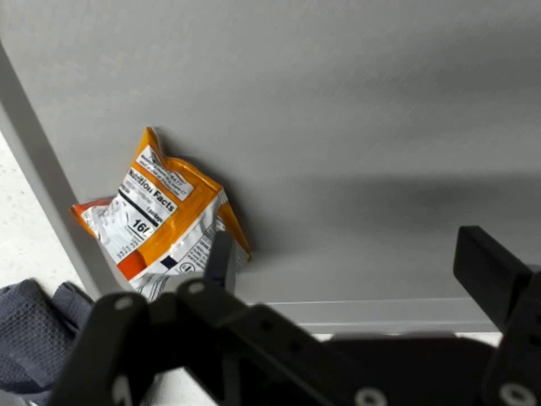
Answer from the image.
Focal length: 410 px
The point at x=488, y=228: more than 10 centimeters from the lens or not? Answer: Yes
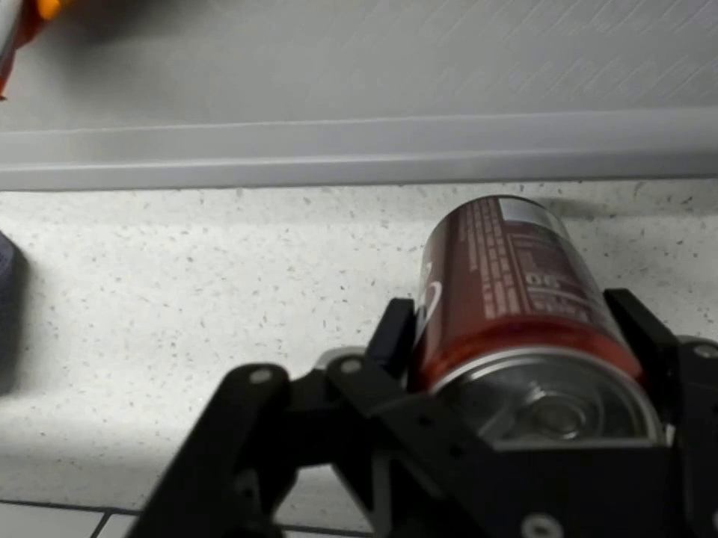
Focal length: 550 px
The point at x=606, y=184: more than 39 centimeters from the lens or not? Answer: No
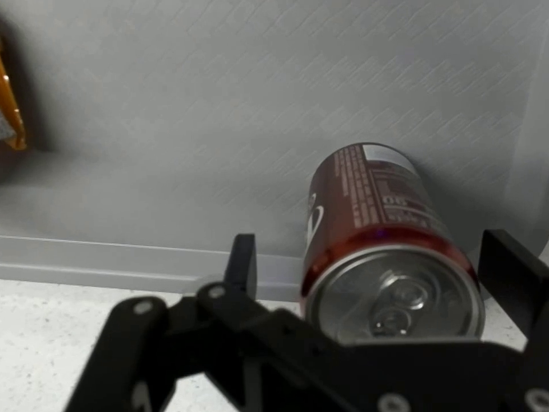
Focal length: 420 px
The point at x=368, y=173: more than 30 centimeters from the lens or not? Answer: No
